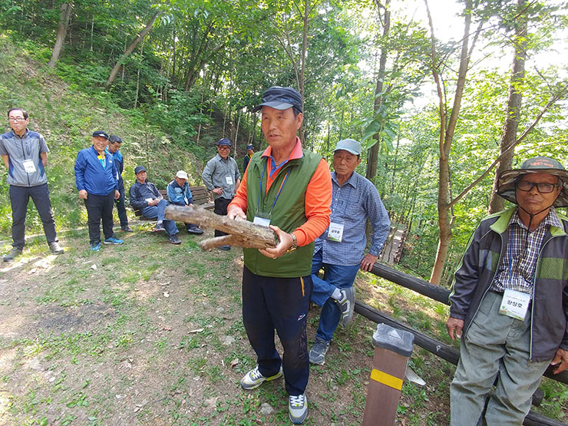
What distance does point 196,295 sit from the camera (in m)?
3.93

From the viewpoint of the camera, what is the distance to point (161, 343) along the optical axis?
2965 mm

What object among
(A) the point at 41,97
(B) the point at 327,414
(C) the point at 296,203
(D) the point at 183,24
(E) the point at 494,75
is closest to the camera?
(C) the point at 296,203

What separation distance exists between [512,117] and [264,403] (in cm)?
574

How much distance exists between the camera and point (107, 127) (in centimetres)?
909

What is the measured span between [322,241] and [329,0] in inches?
190

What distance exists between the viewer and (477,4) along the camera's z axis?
9.57ft

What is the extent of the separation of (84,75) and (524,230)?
13818mm

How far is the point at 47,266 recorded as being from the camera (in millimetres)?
4320

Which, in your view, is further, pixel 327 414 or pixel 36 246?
pixel 36 246

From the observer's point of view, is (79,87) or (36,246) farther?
(79,87)

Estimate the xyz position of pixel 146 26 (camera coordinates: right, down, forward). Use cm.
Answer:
(-584, -796, 1113)

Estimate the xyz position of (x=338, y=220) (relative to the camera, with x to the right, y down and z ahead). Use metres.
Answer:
(0.60, 0.08, 2.89)

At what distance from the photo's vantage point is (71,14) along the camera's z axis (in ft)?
39.5

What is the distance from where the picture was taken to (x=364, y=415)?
167 centimetres

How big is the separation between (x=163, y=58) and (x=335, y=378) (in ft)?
52.5

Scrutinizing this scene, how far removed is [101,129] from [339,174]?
918 centimetres

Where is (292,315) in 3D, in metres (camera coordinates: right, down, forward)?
(0.06, 0.74, 1.89)

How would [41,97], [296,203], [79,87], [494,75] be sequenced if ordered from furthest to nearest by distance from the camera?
[79,87]
[41,97]
[494,75]
[296,203]

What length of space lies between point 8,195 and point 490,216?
8.49m

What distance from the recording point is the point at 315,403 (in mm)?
2383

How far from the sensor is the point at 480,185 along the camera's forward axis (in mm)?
9352
